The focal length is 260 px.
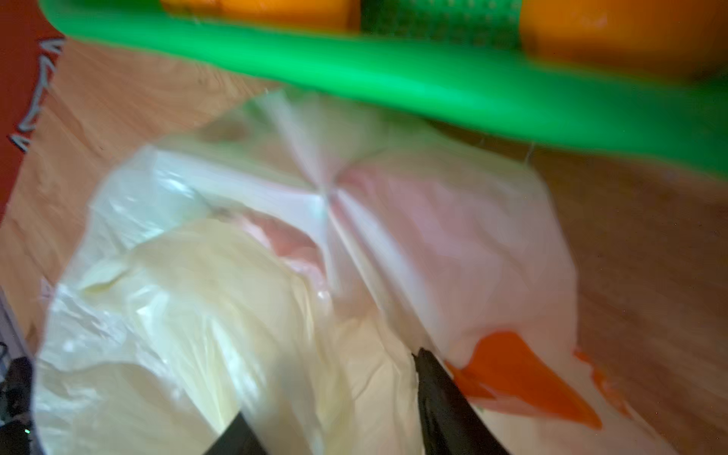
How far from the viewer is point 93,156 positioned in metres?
0.296

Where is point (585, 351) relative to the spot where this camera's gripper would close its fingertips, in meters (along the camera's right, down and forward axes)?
(0.111, 0.008, 0.027)

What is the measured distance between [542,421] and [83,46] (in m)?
0.562

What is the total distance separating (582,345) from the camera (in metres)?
0.122

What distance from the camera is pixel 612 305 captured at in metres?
0.119

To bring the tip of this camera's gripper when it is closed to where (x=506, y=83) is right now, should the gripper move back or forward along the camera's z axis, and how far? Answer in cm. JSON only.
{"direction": "back", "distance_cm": 4.2}

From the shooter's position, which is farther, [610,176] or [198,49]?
[610,176]

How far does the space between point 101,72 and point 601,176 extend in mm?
478

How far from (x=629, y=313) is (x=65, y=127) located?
0.557 metres

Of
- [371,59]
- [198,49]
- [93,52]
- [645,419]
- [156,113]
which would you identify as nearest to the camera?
[371,59]

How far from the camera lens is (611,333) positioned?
11.8 cm

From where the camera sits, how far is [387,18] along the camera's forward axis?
0.160 m

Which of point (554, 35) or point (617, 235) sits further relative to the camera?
point (617, 235)

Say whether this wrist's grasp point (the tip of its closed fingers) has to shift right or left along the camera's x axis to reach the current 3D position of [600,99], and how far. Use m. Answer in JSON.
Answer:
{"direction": "right", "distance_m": 0.046}

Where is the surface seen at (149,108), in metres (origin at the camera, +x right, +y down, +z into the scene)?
(-0.210, -0.107, 0.260)

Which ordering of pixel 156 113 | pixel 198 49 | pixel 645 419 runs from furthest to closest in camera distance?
pixel 156 113, pixel 645 419, pixel 198 49

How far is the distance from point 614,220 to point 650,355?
57 mm

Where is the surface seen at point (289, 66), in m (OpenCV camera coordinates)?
(-0.019, -0.042, 0.074)

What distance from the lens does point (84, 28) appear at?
0.394 feet

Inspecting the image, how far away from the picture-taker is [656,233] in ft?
0.377

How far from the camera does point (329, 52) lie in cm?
6.8

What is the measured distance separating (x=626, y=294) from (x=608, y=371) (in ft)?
0.113

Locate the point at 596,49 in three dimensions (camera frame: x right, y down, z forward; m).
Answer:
(0.083, -0.055, 0.088)

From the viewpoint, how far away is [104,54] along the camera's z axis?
0.301m

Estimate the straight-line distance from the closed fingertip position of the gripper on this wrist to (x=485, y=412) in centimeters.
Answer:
8.8

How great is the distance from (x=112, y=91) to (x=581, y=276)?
1.478 feet

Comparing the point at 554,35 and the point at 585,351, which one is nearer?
the point at 554,35
